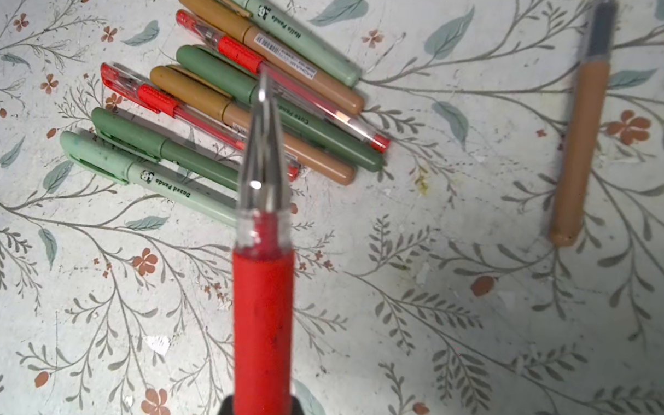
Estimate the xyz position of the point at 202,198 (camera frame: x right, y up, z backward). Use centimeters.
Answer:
(-7.2, 0.5, -19.4)

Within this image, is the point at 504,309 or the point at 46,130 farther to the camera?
the point at 46,130

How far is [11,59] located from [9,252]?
0.137 meters

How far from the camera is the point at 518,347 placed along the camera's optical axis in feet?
0.595

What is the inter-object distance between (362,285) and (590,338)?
0.096 m

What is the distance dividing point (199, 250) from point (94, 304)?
0.073 m

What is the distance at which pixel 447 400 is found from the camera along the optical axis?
0.586ft

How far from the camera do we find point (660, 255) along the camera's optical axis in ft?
0.606

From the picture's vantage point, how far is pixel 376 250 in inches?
7.61

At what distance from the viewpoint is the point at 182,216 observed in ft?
0.670

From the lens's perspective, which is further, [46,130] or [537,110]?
[46,130]

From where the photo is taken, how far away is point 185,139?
0.213 m

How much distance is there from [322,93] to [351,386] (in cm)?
14.1

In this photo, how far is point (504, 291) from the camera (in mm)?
186

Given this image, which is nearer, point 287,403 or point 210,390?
point 287,403

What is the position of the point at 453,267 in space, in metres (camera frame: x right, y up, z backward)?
(0.056, -0.027, -0.189)

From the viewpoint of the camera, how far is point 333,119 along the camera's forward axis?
20.3 cm

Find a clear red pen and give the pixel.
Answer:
(263, 320)
